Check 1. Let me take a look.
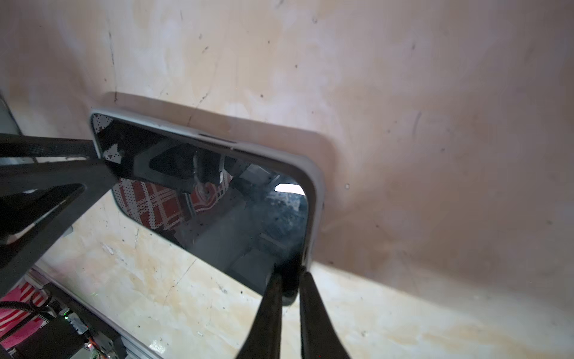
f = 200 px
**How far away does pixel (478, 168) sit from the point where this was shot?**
around 0.065 metres

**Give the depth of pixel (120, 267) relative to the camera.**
around 0.213 metres

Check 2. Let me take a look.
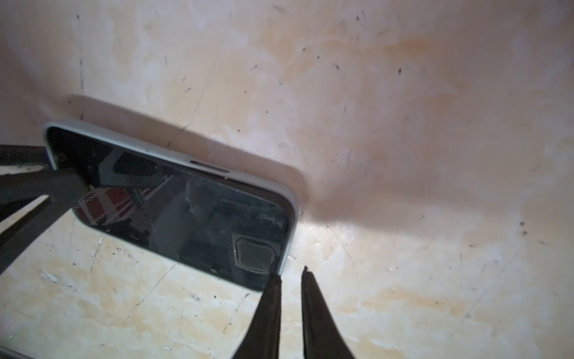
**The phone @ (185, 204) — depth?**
around 0.119 metres

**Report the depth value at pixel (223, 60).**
around 0.097 metres

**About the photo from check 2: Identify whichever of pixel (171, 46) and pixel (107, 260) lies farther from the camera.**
pixel (107, 260)

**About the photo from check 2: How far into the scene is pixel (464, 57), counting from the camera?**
around 0.081 metres

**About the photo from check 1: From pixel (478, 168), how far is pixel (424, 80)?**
around 0.032 metres

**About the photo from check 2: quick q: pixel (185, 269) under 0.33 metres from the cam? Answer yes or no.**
yes

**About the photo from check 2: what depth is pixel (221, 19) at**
around 0.092 metres

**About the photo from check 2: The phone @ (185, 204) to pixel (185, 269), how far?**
around 0.062 metres

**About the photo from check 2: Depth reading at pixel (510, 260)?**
around 0.105 metres

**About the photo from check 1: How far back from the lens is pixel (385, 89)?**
around 0.067 metres

